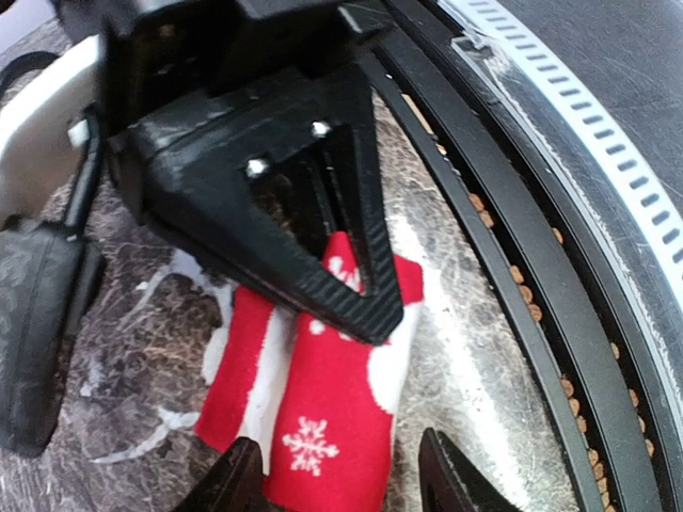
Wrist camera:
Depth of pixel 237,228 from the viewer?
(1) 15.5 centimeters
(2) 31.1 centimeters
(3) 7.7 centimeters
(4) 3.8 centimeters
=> (3)
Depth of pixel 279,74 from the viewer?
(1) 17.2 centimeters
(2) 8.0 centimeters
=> (2)
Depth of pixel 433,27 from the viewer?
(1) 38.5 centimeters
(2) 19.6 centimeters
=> (2)
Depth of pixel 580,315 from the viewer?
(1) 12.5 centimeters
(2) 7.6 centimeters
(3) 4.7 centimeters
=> (1)
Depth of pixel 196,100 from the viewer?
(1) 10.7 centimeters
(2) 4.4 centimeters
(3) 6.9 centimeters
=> (3)
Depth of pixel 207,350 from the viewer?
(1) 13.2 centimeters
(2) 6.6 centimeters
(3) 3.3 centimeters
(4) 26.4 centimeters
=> (1)
